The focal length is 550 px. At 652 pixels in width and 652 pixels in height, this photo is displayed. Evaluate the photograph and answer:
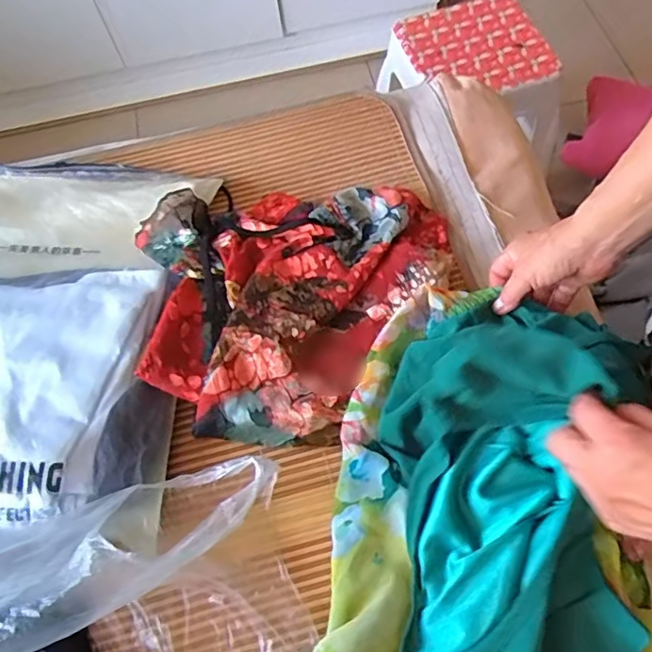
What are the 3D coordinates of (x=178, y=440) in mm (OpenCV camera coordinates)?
(-137, 106, 515)

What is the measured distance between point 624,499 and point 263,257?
361 millimetres

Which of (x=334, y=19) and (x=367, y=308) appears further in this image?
(x=334, y=19)

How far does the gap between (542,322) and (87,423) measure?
40.8 centimetres

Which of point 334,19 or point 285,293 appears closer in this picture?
point 285,293

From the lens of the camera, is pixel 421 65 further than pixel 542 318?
Yes

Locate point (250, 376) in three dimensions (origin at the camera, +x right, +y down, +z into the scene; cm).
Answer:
(-6.9, 4.6, 50.3)

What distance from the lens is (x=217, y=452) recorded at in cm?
51.0

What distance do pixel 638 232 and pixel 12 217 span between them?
643 millimetres

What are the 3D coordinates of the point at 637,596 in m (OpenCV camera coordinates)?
(0.237, 0.206, 0.422)

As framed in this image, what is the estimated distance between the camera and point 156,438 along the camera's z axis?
492 millimetres

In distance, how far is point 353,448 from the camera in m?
0.473

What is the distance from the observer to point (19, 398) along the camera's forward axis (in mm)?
497

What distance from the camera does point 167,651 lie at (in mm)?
441

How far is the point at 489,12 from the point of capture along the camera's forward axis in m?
1.012

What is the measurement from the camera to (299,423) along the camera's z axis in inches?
19.43

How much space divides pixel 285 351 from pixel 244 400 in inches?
2.26

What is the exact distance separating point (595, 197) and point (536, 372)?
144 mm

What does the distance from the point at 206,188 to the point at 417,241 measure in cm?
24.4

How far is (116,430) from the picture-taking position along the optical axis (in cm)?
47.6

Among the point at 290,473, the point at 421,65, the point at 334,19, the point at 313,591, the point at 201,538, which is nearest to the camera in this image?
the point at 201,538

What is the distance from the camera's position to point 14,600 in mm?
342

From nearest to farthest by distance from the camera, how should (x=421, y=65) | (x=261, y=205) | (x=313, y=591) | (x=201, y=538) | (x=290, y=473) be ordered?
(x=201, y=538), (x=313, y=591), (x=290, y=473), (x=261, y=205), (x=421, y=65)
